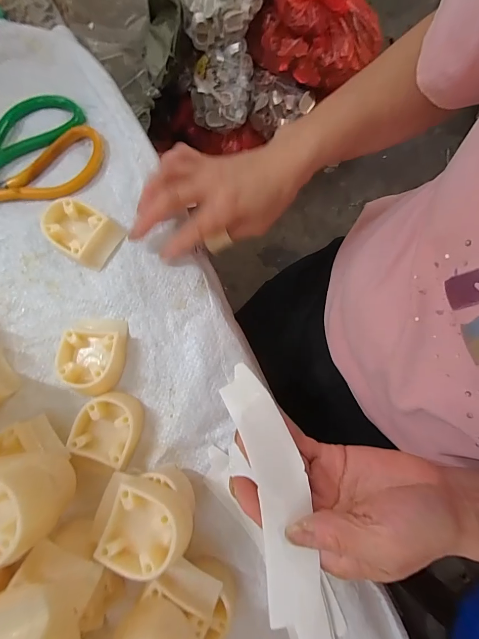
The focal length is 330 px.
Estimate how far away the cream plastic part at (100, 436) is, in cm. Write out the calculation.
Opposite edges: (121, 392), (95, 461)
True size ≈ 5.8 cm
Size in pixels = sqrt((121 - 95)^2 + (461 - 392)^2) = 74 px
Distance = focal length * true size / size in pixels = 330 * 5.8 / 74 = 25.9 cm
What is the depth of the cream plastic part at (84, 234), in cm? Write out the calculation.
Opposite edges: (45, 210), (114, 252)
True size ≈ 7.0 cm
Size in pixels = sqrt((114 - 45)^2 + (252 - 210)^2) = 81 px
Distance = focal length * true size / size in pixels = 330 * 7.0 / 81 = 28.5 cm
